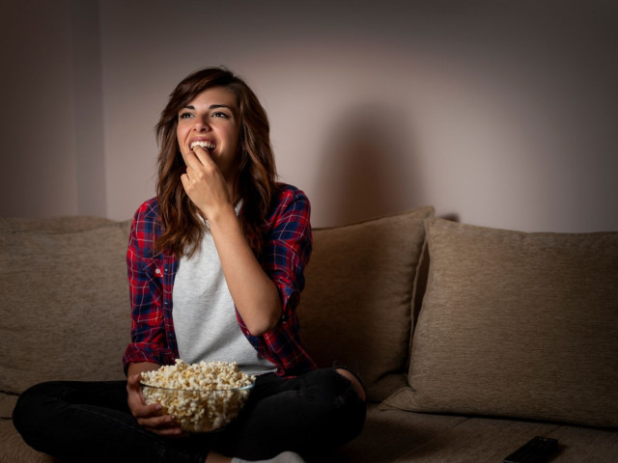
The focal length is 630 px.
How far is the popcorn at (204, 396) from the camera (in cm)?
117.9
